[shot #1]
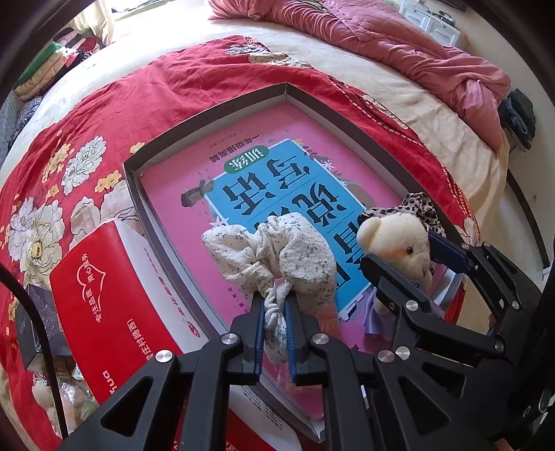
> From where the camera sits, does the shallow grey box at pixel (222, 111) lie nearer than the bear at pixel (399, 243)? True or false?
false
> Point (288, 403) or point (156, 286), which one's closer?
point (156, 286)
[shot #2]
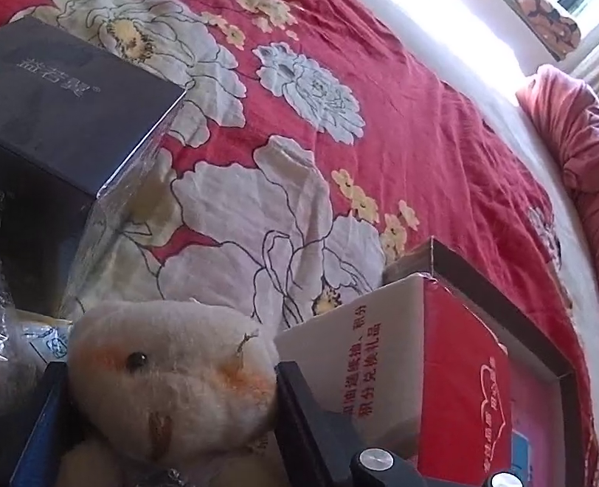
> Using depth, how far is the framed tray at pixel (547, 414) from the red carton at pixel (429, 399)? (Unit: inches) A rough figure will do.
roughly 12 inches
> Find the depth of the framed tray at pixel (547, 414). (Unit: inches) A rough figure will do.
roughly 13 inches
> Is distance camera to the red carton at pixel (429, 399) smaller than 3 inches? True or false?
false
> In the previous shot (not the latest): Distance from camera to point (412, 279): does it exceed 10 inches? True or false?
false
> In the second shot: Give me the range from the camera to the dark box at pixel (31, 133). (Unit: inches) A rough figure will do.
roughly 4 inches
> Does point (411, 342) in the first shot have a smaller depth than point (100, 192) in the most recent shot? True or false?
true
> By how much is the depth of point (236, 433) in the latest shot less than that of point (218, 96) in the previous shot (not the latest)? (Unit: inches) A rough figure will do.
6 inches
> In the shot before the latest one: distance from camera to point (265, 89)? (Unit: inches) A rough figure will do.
roughly 8 inches
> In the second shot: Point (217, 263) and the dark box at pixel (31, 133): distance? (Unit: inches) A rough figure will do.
roughly 4 inches
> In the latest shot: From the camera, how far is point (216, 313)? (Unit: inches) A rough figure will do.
roughly 4 inches
